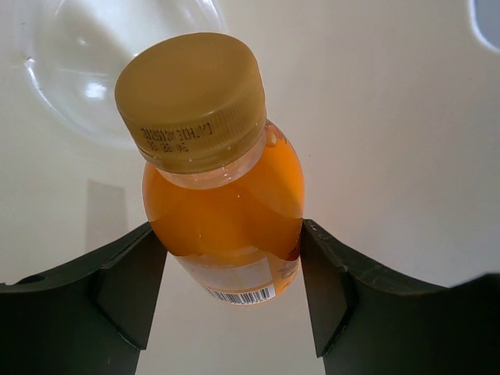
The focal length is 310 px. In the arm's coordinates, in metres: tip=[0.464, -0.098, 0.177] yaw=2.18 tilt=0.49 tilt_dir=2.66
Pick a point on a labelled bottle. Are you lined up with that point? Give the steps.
Labelled bottle: at (223, 183)
Spot straight below the gripper: (233, 224)
Error right in the image ≈ -0.013 m
Error up in the image ≈ 0.047 m
Image right, in the arm's axes = (cos(yaw), sin(yaw)) = (cos(2.18), sin(2.18)) = (-0.572, 0.820)
Image up, in the arm's axes = (-sin(yaw), cos(yaw)) = (-0.820, -0.572)
Move = error right · image right + error up · image up = -0.013 · (-0.572, 0.820) + 0.047 · (-0.820, -0.572) = (-0.031, -0.038) m
Goal = tip + move = (0.464, -0.098) + (-0.031, -0.038) = (0.433, -0.136) m
Length of the move = √((-0.031)² + (-0.038)²) = 0.049 m
Lined up (within 0.02 m)? 0.049 ≥ 0.02, so no
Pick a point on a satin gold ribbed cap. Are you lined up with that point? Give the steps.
Satin gold ribbed cap: at (190, 94)
Spot straight below the gripper: (233, 224)
Error right in the image ≈ -0.020 m
Error up in the image ≈ 0.076 m
Image right, in the arm's axes = (cos(yaw), sin(yaw)) = (cos(2.18), sin(2.18)) = (-0.572, 0.820)
Image up, in the arm's axes = (-sin(yaw), cos(yaw)) = (-0.820, -0.572)
Move = error right · image right + error up · image up = -0.020 · (-0.572, 0.820) + 0.076 · (-0.820, -0.572) = (-0.051, -0.060) m
Goal = tip + move = (0.464, -0.098) + (-0.051, -0.060) = (0.413, -0.158) m
Length of the move = √((-0.051)² + (-0.060)²) = 0.079 m
Lined up (within 0.02 m)? 0.079 ≥ 0.02, so no
